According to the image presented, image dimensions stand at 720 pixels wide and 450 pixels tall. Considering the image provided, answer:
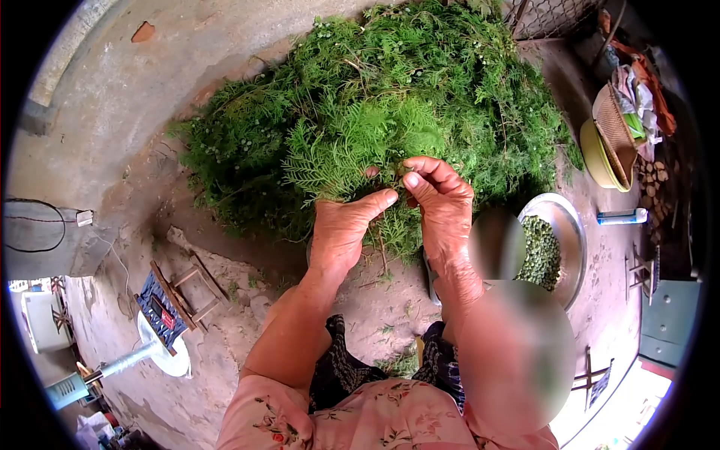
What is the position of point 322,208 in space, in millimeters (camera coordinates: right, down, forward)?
(-35, -16, 245)

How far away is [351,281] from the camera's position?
0.732 meters

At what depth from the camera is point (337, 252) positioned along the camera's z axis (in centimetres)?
23.3

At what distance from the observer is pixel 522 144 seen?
0.550 metres

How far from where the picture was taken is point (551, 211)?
0.620 m

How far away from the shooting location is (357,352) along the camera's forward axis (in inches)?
28.20

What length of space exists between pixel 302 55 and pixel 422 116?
0.367 meters

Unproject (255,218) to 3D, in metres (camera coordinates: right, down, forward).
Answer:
(-0.347, -0.019, 0.747)

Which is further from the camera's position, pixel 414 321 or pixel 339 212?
pixel 414 321

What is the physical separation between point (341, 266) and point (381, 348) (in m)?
0.615

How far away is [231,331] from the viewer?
29.69 inches

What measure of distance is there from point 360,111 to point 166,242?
3.219 ft

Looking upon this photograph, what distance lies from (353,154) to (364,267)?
53.0cm

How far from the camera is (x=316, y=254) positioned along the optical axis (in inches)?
9.42

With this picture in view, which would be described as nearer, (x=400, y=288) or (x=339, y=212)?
(x=339, y=212)

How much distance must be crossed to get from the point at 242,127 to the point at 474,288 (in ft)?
2.288

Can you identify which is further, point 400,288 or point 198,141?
point 400,288

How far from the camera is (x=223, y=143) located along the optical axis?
0.584 m

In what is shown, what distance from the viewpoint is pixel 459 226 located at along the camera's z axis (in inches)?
8.61

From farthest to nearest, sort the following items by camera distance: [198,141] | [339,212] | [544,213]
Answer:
[544,213] → [198,141] → [339,212]

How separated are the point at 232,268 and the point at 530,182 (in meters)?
1.147

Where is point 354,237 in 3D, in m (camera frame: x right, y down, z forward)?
(-0.001, 0.014, 0.238)

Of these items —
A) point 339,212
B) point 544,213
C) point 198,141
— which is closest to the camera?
point 339,212
